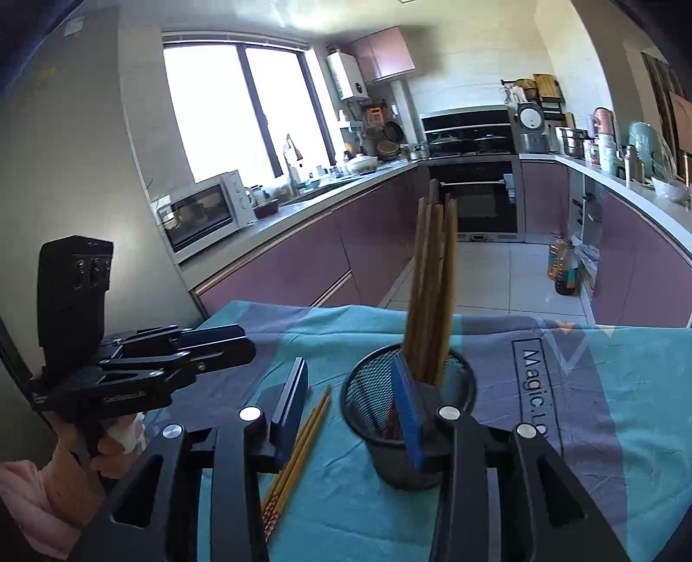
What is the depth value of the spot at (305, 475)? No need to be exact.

204 millimeters

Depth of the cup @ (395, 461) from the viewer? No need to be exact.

146 millimeters

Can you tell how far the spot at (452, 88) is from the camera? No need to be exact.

1863 millimeters

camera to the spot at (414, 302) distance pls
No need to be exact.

178 millimeters

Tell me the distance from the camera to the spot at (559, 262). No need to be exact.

1255 millimeters

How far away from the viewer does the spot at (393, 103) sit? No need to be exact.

2226 millimeters

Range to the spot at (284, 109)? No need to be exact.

1673 millimeters

